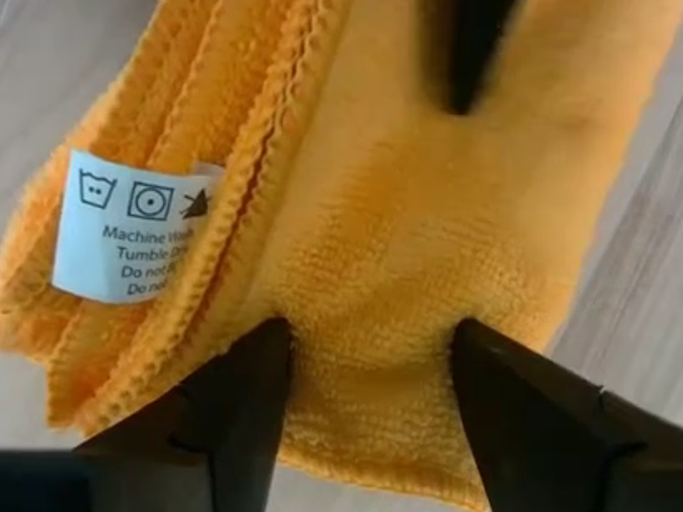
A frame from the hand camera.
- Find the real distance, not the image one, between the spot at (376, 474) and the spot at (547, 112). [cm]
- About 8.0cm.
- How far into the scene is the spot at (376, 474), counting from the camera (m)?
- That's 0.109m.
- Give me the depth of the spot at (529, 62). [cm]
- Somewhere near 10.7cm.
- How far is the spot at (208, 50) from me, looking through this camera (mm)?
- It's roughly 91mm from the lens.
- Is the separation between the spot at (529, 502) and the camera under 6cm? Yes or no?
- No
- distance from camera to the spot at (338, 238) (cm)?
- I'd estimate 10.2cm.
